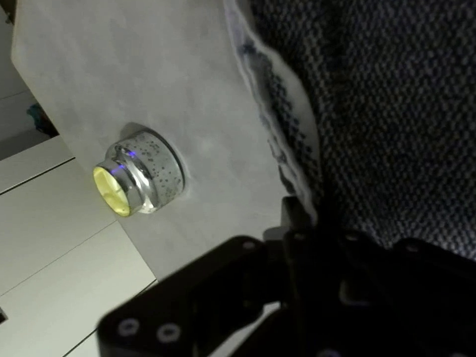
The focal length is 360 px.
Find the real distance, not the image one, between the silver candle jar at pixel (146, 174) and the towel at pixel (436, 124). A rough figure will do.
26 centimeters

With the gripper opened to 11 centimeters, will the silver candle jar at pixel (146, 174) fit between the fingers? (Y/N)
Y

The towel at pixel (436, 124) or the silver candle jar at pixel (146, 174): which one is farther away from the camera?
the silver candle jar

